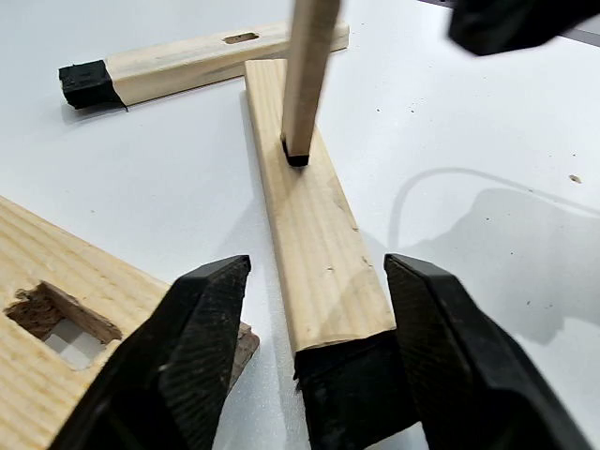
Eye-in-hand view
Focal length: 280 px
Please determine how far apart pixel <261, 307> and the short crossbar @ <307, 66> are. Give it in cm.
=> It's about 10 cm.
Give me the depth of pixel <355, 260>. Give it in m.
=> Estimated at 0.12 m.
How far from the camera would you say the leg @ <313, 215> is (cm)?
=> Close to 13 cm.
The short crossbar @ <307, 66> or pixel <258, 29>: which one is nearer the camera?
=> Closer: the short crossbar @ <307, 66>
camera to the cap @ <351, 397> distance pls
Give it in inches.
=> Approximately 3 in.
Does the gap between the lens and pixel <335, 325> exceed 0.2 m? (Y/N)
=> N
